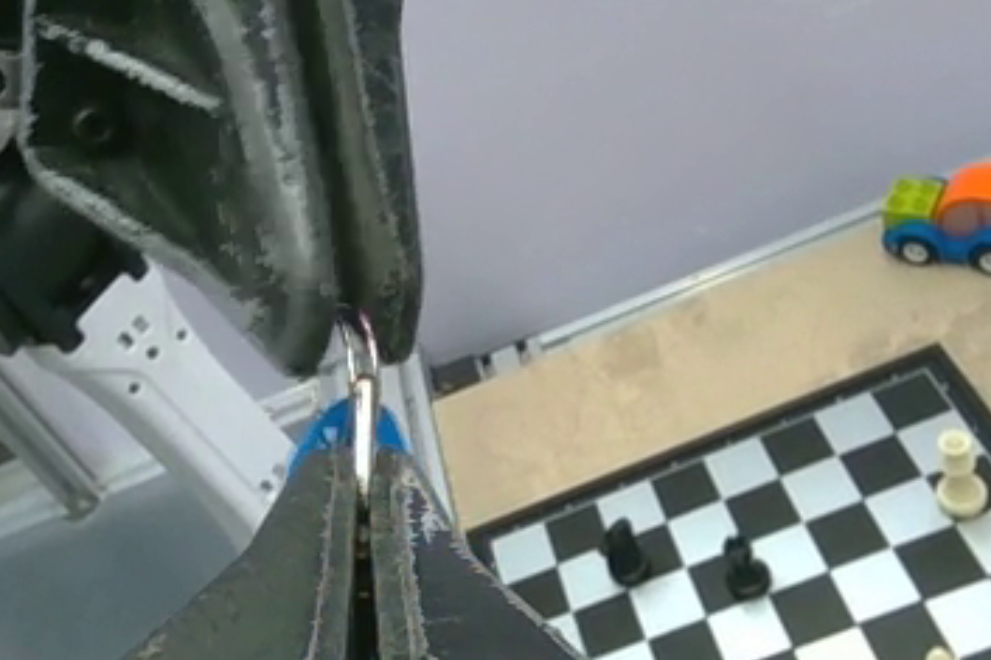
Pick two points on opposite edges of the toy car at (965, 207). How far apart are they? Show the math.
Actual span ≈ 6.2 cm
Edges: (965, 167), (965, 262)
Apparent span = 262 − 167 = 95 px
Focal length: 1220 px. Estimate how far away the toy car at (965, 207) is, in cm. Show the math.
Distance from the camera = focal length × actual span / apparent span = 1220 × 6.2 / 95 = 79.6 cm
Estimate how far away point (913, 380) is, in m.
0.734
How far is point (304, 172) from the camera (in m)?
0.148
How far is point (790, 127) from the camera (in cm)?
88.1
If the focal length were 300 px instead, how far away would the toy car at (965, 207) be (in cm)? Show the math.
Distance from the camera = focal length × actual span / apparent span = 300 × 6.2 / 95 = 19.6 cm
